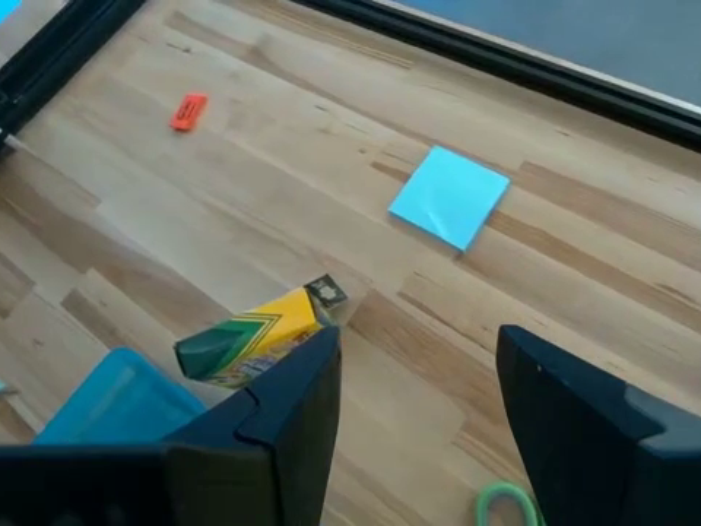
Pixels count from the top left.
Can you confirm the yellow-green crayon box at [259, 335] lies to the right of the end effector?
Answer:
no
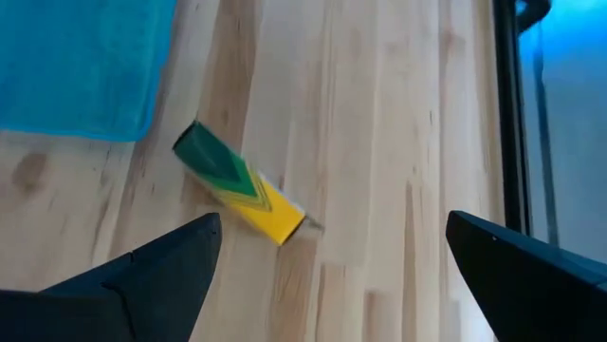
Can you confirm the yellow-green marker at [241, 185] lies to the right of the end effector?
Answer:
no
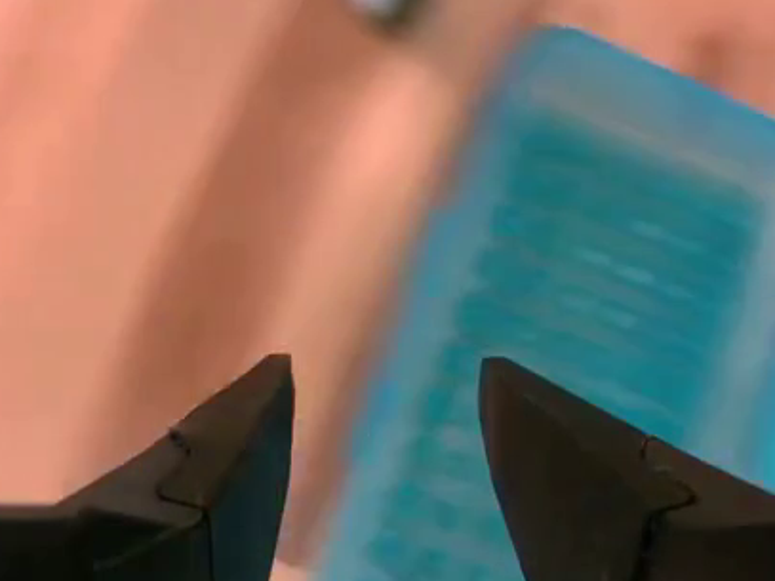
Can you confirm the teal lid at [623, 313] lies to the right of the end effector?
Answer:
yes
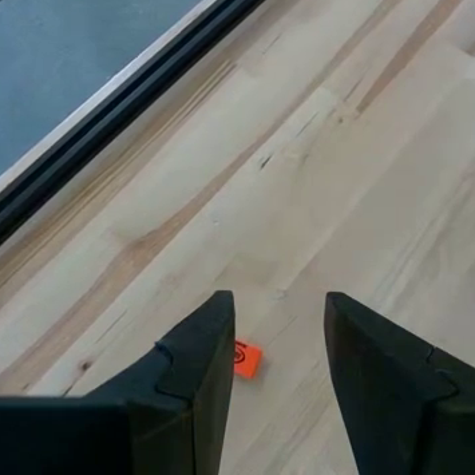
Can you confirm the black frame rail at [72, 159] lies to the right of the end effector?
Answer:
no
